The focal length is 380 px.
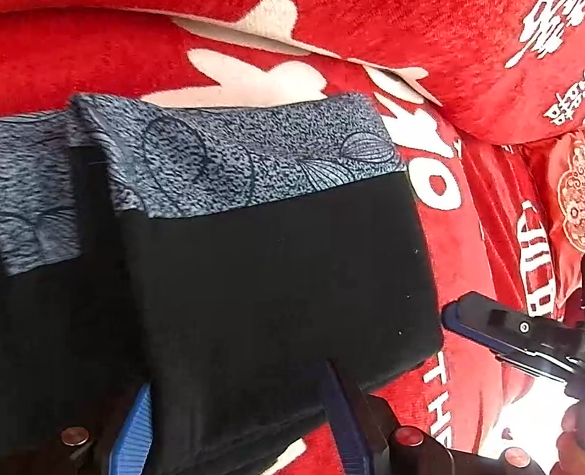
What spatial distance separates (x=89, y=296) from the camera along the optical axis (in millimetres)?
132

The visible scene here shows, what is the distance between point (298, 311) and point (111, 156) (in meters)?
0.098

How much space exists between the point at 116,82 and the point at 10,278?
0.385 ft

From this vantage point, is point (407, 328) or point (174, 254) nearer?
point (174, 254)

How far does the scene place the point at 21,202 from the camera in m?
0.120

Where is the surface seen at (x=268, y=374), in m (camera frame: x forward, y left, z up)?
(0.144, 0.009, -0.055)

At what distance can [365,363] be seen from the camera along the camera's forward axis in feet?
0.558

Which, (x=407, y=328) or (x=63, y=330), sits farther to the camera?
(x=407, y=328)

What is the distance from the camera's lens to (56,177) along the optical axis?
13.3 centimetres

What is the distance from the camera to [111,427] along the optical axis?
78mm

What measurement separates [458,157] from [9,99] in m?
0.493

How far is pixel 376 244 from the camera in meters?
0.193

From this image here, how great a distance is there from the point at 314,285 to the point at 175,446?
0.290 feet

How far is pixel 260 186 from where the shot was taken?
16.0 centimetres

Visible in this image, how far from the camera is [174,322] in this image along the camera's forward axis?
126mm

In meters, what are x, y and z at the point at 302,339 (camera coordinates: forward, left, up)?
(0.155, -0.005, -0.043)

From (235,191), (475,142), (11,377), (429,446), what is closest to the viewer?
(429,446)

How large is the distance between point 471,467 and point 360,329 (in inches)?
4.07

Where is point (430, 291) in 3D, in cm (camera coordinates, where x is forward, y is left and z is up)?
(20.8, -8.2, -3.0)

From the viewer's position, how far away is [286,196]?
0.549 ft

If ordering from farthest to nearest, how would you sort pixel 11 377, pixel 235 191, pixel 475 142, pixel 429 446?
pixel 475 142 > pixel 235 191 > pixel 11 377 > pixel 429 446

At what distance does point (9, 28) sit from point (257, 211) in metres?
0.169
